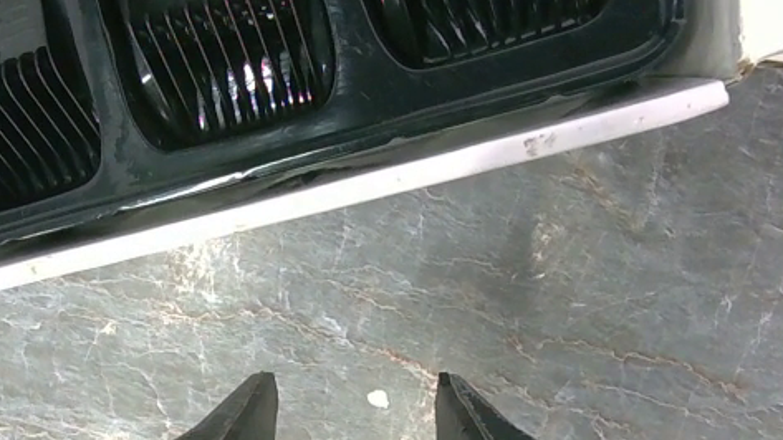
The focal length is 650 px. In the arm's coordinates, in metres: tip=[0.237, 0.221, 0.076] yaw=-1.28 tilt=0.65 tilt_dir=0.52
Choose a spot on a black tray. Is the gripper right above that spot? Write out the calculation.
Black tray: pixel (105, 58)
Spot straight below the gripper: (391, 317)
Error right in the image ~ -0.061 m
Error up in the image ~ 0.075 m
Image right, in the arm's axes = (cos(yaw), sin(yaw)) = (cos(-1.28), sin(-1.28)) = (0.287, -0.958)
Image up, in the arm's axes = (-sin(yaw), cos(yaw)) = (0.958, 0.287)
Move = error right * image right + error up * image up = -0.061 * (0.287, -0.958) + 0.075 * (0.958, 0.287) = (0.054, 0.080) m
New position = tip + move = (0.237, 0.221) + (0.054, 0.080) = (0.291, 0.301) m
Length of the move = sqrt(0.054**2 + 0.080**2) = 0.097 m
Lined up (within 0.02 m)? 0.097 >= 0.02, so no
